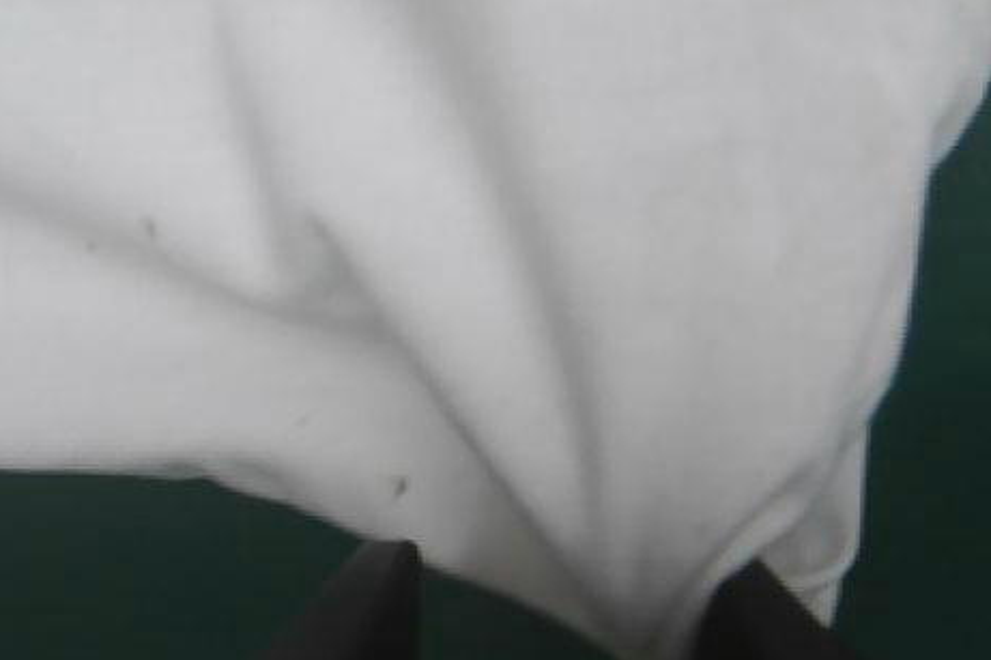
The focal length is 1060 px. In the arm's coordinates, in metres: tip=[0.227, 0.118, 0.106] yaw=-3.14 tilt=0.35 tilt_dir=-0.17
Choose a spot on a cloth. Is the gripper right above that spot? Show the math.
Cloth: pixel (456, 213)
Where the gripper would land: (578, 584)
Gap right in the picture ≈ -0.022 m
Gap up in the picture ≈ 0.042 m
Picture right, in the arm's axes = (cos(yaw), sin(yaw)) = (cos(-3.14), sin(-3.14)) = (-1.000, -0.002)
Picture up, in the arm's axes = (-sin(yaw), cos(yaw)) = (0.002, -1.000)
Move = gap right × picture right + gap up × picture up = -0.022 × (-1.000, -0.002) + 0.042 × (0.002, -1.000) = (0.022, -0.042) m
Goal = tip + move = (0.227, 0.118) + (0.022, -0.042) = (0.249, 0.076) m
Distance to move = √(0.022² + (-0.042)²) = 0.047 m
Lined up (within 0.02 m)? 0.047 ≥ 0.02, so no
